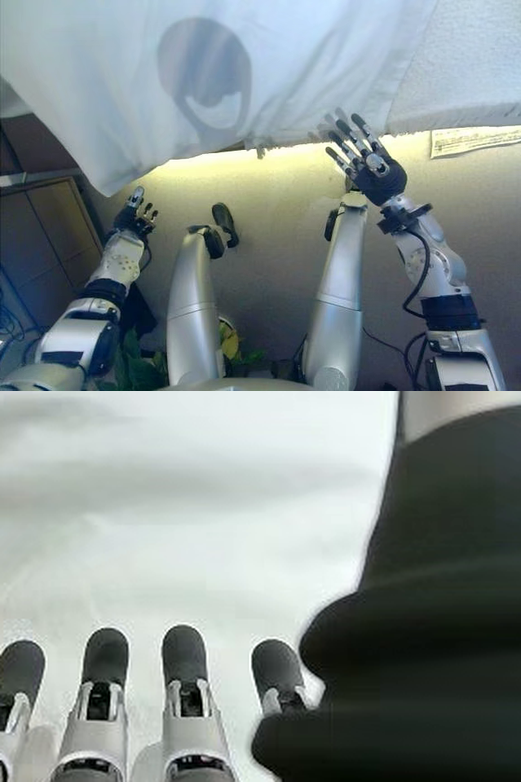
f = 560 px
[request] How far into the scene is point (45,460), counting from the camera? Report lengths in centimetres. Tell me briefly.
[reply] Approximately 23.2 cm.
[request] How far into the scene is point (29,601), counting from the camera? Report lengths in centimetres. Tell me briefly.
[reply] Approximately 22.6 cm.
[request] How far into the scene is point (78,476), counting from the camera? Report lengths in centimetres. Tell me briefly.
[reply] Approximately 23.2 cm.
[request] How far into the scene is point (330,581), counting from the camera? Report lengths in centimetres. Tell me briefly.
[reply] Approximately 22.8 cm.
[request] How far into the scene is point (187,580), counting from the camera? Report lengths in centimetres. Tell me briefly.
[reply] Approximately 22.3 cm.
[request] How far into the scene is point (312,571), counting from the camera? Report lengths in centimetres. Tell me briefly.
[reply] Approximately 22.8 cm.
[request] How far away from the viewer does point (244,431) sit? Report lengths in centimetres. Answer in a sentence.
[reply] It's about 25.3 cm away.
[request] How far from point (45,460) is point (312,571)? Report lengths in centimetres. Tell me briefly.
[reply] Roughly 12.5 cm in a straight line.
